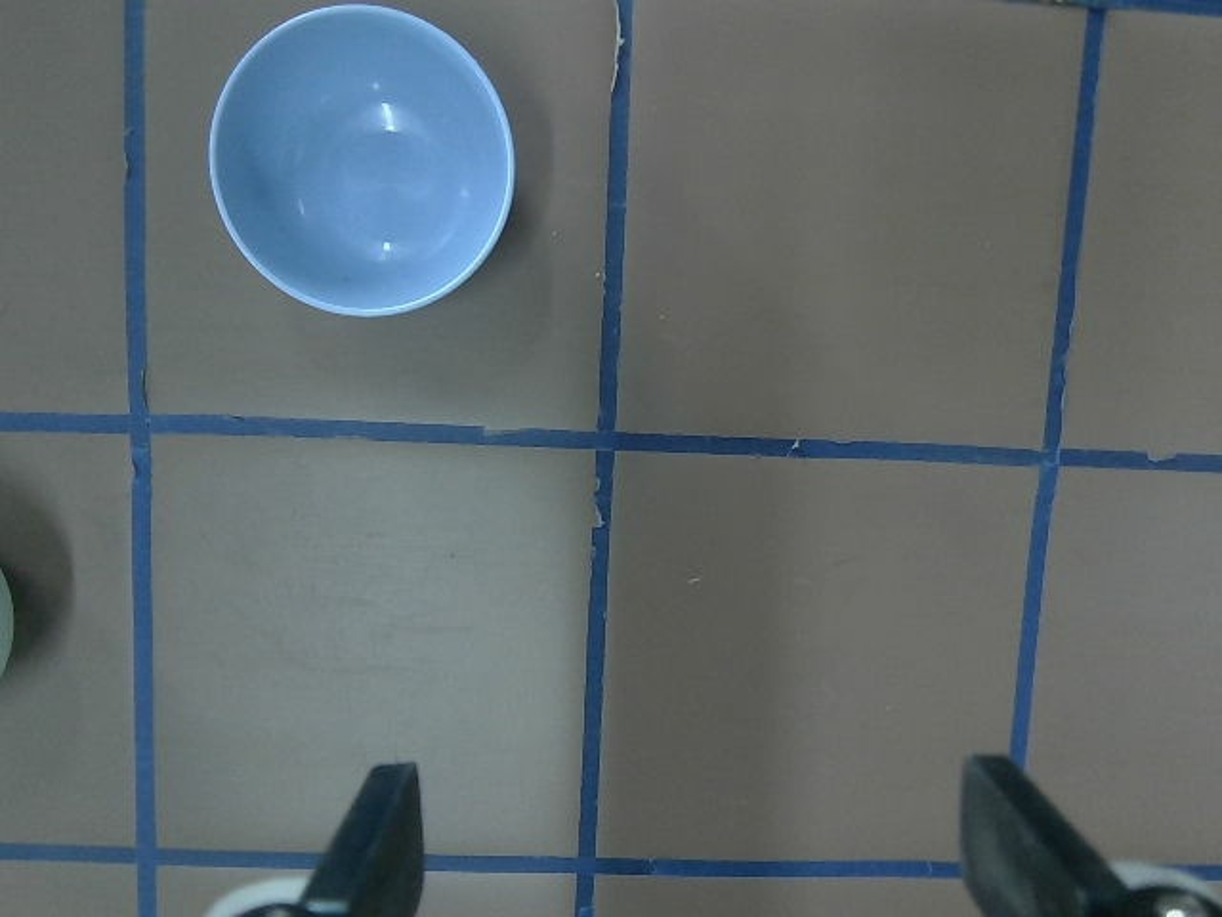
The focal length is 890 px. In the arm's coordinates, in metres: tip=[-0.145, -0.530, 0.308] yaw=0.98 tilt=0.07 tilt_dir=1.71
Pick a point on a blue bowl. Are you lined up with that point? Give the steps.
Blue bowl: at (359, 161)
Going straight down, the gripper lands at: (615, 528)
Error right in the image ~ -0.124 m
Error up in the image ~ 0.189 m
Image right, in the arm's axes = (cos(yaw), sin(yaw)) = (cos(0.98), sin(0.98)) = (0.557, 0.830)
Image up, in the arm's axes = (-sin(yaw), cos(yaw)) = (-0.830, 0.557)
Move = error right * image right + error up * image up = -0.124 * (0.557, 0.830) + 0.189 * (-0.830, 0.557) = (-0.226, 0.002) m
Target = tip + move = (-0.145, -0.530) + (-0.226, 0.002) = (-0.371, -0.528) m
Length of the move = sqrt((-0.226)**2 + 0.002**2) = 0.226 m
Lined up (within 0.02 m)? 0.226 >= 0.02, so no
